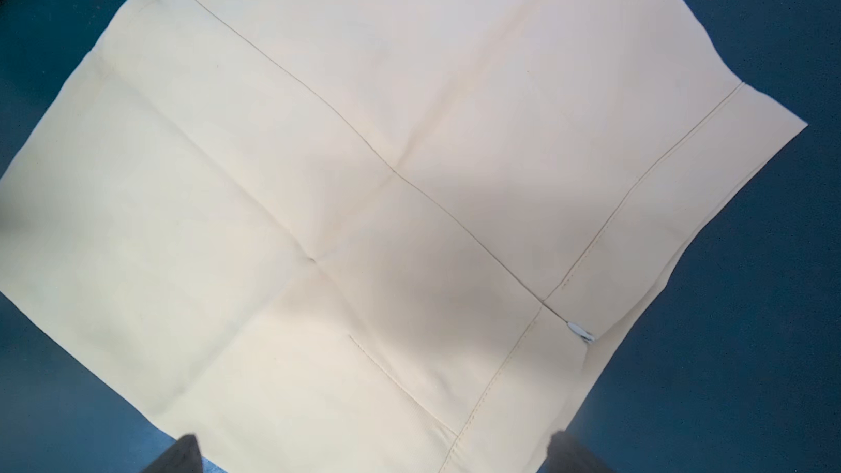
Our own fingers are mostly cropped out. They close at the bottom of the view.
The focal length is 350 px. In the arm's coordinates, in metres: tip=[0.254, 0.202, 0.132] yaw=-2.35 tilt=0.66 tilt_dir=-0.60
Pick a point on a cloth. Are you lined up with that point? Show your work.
Cloth: at (353, 169)
Where the gripper would land, going straight down: (393, 382)
Error right in the image ≈ -0.023 m
Error up in the image ≈ 0.127 m
Image right, in the arm's axes = (cos(yaw), sin(yaw)) = (cos(-2.35), sin(-2.35)) = (-0.703, -0.711)
Image up, in the arm's axes = (-sin(yaw), cos(yaw)) = (0.711, -0.703)
Move = error right * image right + error up * image up = -0.023 * (-0.703, -0.711) + 0.127 * (0.711, -0.703) = (0.106, -0.073) m
Target = tip + move = (0.254, 0.202) + (0.106, -0.073) = (0.360, 0.129) m
Length of the move = sqrt(0.106^2 + (-0.073)^2) = 0.129 m
Lined up (within 0.02 m)? 0.129 >= 0.02, so no
